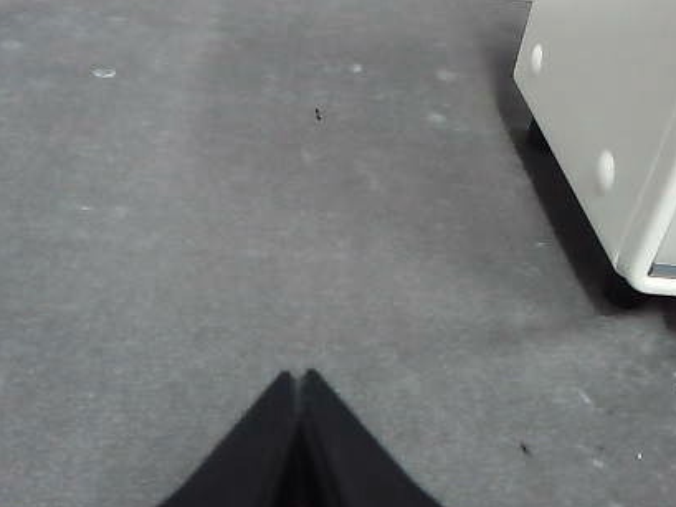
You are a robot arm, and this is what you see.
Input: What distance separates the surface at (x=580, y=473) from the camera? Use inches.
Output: around 10.6 in
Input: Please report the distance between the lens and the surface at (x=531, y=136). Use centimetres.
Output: around 47.7 cm
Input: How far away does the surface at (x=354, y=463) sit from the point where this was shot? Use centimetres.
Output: around 9.0 cm
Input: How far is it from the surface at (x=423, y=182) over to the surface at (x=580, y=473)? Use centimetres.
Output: around 19.1 cm
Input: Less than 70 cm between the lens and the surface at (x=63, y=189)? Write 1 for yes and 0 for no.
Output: 1
